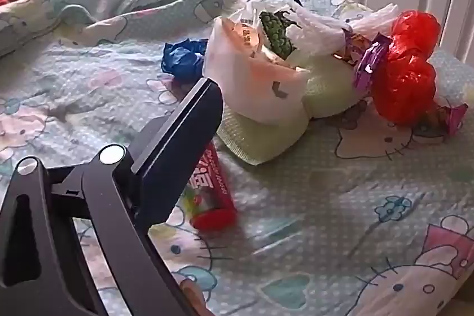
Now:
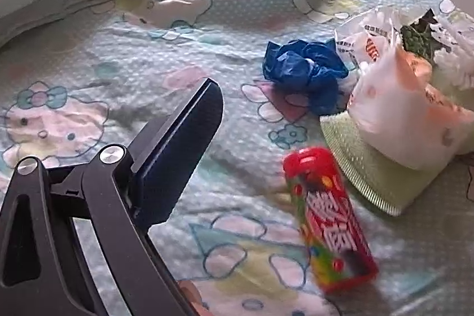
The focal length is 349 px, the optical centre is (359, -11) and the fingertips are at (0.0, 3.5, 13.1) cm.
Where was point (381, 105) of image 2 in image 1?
[217, 66]
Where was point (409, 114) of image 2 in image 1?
[236, 70]
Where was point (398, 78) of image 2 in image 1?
[227, 44]
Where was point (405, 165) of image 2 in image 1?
[253, 119]
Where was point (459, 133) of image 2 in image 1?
[296, 88]
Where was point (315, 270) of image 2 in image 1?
[187, 209]
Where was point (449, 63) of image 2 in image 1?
[296, 35]
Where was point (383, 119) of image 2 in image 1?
[221, 78]
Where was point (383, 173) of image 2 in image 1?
[244, 130]
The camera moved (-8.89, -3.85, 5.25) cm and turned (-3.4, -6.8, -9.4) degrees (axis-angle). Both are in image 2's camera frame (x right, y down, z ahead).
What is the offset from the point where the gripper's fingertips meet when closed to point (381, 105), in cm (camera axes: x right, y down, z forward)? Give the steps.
Match in image 1: (217, 66)
Lens distortion: too large to triangulate
Depth ≈ 18.5 cm
Right of the camera ≈ 1.2 cm
Down from the camera ≈ 6.4 cm
Offset = (right, down, depth) - fingertips = (1.2, 6.4, 18.5) - (0.0, 3.5, 13.1) = (1.2, 2.9, 5.4) cm
Between the fingers? no
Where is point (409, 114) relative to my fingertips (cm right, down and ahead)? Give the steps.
Match in image 1: (236, 70)
Lens distortion: too large to triangulate
Depth ≈ 17.8 cm
Right of the camera ≈ 2.7 cm
Down from the camera ≈ 6.7 cm
Offset = (right, down, depth) - fingertips = (2.7, 6.7, 17.8) - (0.0, 3.5, 13.1) = (2.7, 3.2, 4.7) cm
Between the fingers? no
